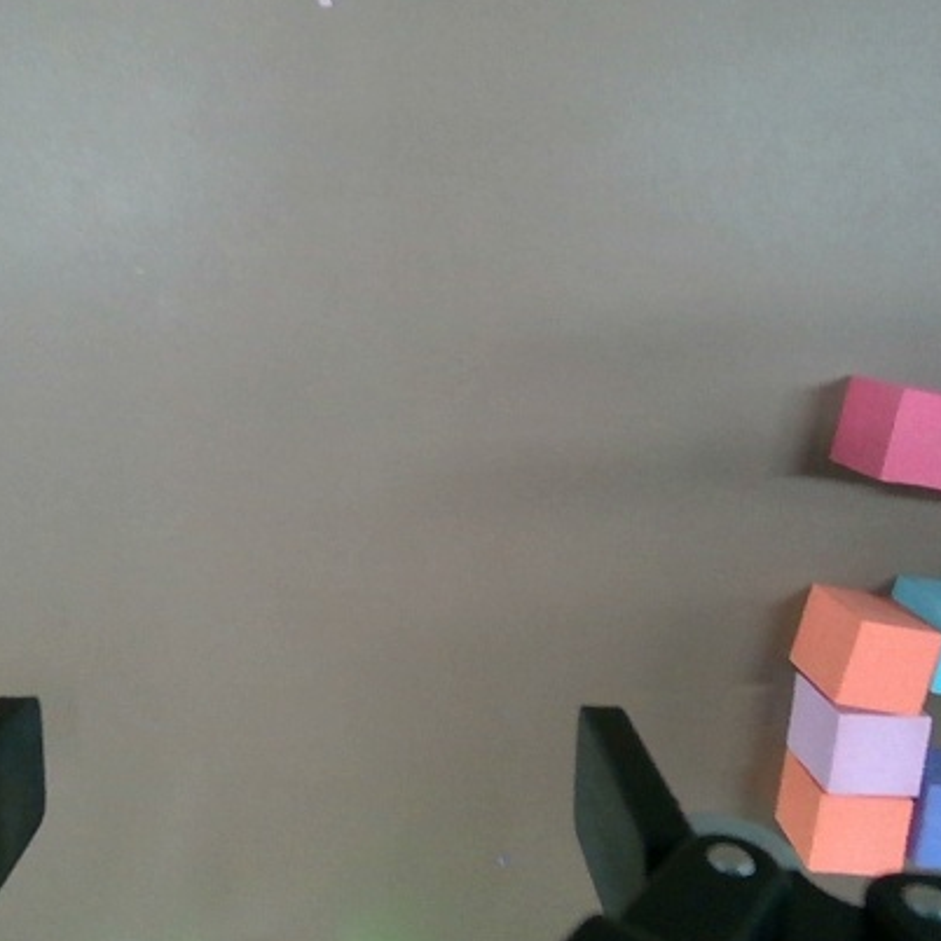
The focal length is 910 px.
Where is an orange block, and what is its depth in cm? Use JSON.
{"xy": [862, 647], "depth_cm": 58.3}
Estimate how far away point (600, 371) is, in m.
0.604
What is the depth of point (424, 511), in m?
0.619
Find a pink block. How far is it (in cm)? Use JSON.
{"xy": [857, 752], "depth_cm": 59.9}
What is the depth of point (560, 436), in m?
0.612
